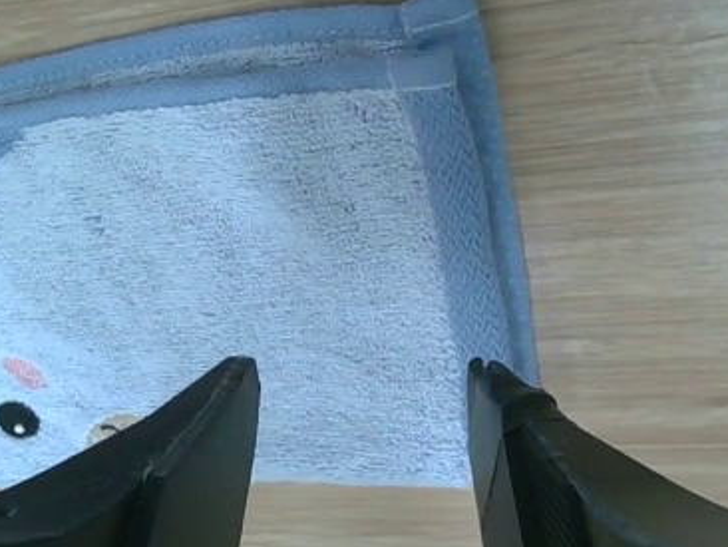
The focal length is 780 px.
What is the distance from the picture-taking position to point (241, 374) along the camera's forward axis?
129 millimetres

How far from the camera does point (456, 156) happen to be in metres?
0.173

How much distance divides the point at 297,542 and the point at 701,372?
13.6cm

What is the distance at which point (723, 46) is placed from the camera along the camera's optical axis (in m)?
0.160

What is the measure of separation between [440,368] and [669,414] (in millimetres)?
61

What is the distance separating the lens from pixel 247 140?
0.618ft

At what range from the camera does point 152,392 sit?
231 millimetres

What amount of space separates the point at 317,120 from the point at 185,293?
0.065 m

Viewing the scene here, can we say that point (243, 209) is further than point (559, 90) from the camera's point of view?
Yes

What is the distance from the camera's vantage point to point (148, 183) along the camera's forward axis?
0.201m

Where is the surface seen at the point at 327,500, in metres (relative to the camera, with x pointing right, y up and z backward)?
(-0.011, -0.070, -0.241)

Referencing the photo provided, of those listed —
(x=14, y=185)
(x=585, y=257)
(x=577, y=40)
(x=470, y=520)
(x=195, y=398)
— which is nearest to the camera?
(x=195, y=398)

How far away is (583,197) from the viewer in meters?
0.181

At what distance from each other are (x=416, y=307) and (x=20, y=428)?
13.9cm

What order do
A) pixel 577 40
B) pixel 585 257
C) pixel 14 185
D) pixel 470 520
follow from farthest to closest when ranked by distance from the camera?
pixel 470 520, pixel 14 185, pixel 585 257, pixel 577 40

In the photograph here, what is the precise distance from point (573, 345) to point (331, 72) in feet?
0.300

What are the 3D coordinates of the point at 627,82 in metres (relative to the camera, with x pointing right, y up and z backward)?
(0.057, 0.041, -0.167)

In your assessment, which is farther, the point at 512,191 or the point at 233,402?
the point at 512,191

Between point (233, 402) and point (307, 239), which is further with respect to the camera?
point (307, 239)

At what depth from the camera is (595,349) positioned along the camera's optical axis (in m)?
0.199

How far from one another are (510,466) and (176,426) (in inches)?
1.76

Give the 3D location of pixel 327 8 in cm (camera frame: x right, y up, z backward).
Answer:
(-0.8, 5.8, -17.0)

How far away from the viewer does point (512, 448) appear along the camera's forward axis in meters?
0.103
